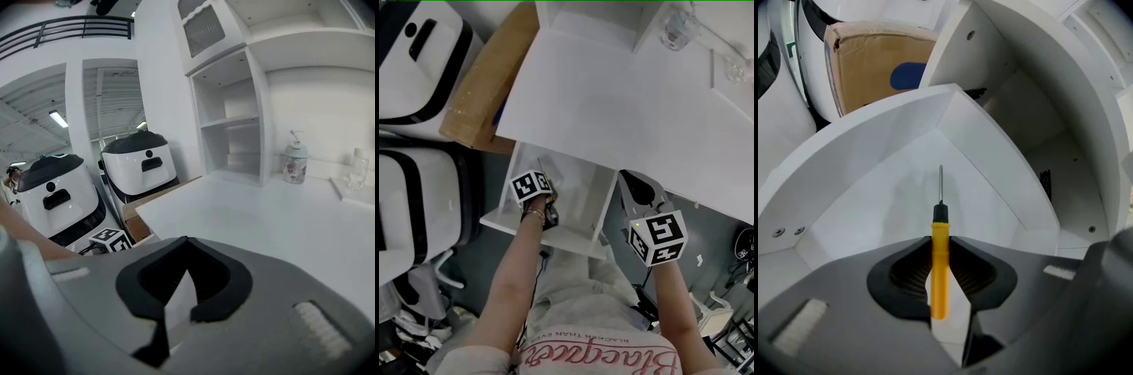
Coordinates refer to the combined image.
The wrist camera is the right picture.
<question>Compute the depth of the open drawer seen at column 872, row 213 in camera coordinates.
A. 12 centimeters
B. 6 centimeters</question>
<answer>A</answer>
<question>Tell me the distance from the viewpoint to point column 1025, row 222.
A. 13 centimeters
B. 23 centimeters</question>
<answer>B</answer>
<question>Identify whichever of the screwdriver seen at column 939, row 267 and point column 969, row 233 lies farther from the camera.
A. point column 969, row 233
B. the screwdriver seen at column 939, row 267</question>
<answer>A</answer>
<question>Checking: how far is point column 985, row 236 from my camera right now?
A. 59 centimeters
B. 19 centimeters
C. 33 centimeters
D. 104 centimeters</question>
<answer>B</answer>
